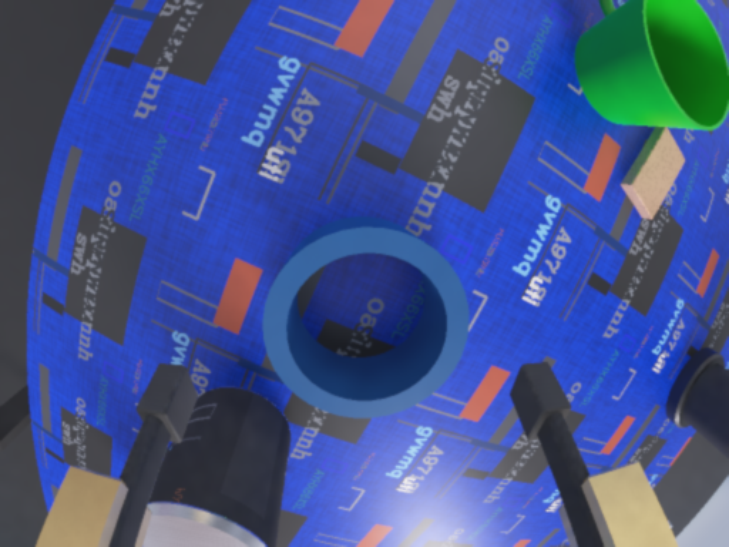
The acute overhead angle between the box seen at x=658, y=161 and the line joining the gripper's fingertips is 51 degrees.
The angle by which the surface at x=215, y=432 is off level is 90 degrees.
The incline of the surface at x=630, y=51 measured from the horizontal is 84 degrees.
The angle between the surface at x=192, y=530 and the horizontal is 0 degrees.
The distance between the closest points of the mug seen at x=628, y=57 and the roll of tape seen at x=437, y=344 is 15 cm.
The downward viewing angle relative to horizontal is 75 degrees.
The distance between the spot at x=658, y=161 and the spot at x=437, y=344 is 21 cm.
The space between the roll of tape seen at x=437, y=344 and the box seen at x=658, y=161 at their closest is 15 cm.
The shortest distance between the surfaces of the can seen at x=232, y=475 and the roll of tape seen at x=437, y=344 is 4 cm.
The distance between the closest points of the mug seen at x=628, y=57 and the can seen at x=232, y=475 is 28 cm.
